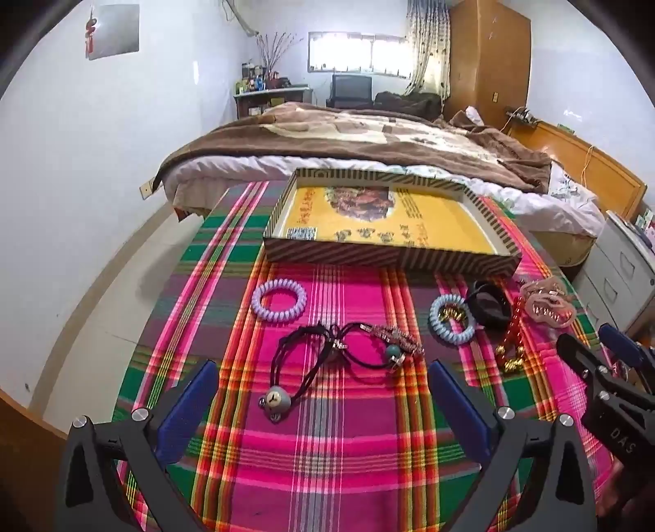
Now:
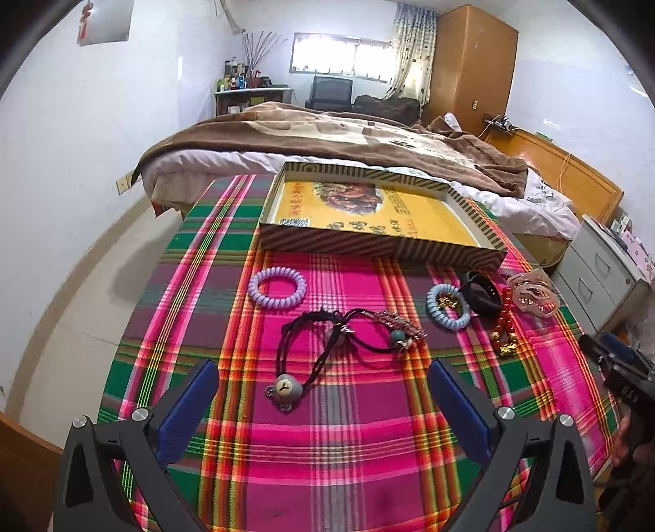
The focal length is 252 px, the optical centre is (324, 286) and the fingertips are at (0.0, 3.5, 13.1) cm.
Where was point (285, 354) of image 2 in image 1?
[279, 367]
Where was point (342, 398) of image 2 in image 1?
[330, 411]
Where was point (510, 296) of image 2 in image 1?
[521, 307]
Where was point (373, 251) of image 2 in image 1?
[379, 261]
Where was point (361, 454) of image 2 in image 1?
[343, 467]
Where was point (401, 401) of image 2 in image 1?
[390, 417]
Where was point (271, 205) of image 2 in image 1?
[279, 216]
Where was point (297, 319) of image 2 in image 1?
[293, 333]
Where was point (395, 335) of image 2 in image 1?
[390, 350]
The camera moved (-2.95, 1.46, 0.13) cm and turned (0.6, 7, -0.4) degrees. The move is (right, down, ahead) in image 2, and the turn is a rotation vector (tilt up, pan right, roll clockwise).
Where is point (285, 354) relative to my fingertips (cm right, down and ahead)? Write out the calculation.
Same point in image 1: (279, 367)
Lens distortion: small
Without the rotation = (279, 367) rotated by (-0.6, -7, 0.4) degrees = (246, 372)
Disparity in x = 246 - 285 = -39 px
Pixels from centre = 246 - 324 = -78 px
Depth = (focal length × move right - pixels from centre × move ahead) / disparity = (252 × (-2.95) - (-78) × 0.13) / (-39) = (-743.4 - (-10.14)) / (-39) = -733.26 / (-39) = 18.8 cm
Right of the camera ≈ -3.0 cm
Down from the camera ≈ 5.3 cm
Offset = (right, down, depth) - fingertips = (-3.0, 5.3, 18.8) - (0.0, 3.5, 13.1) = (-3.0, 1.8, 5.7) cm
Between the fingers? no
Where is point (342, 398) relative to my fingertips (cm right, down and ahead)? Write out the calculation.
Same point in image 1: (330, 411)
Lens distortion: small
Without the rotation = (330, 411) rotated by (-0.6, -7, 0.4) degrees = (298, 415)
Disparity in x = 298 - 342 = -44 px
Pixels from centre = 298 - 324 = -26 px
Depth = (focal length × move right - pixels from centre × move ahead) / disparity = (252 × (-2.95) - (-26) × 0.13) / (-44) = (-743.4 - (-3.38)) / (-44) = -740.02 / (-44) = 16.8 cm
Right of the camera ≈ 1.3 cm
Down from the camera ≈ 8.0 cm
Offset = (right, down, depth) - fingertips = (1.3, 8.0, 16.8) - (0.0, 3.5, 13.1) = (1.3, 4.5, 3.7) cm
Between the fingers? no
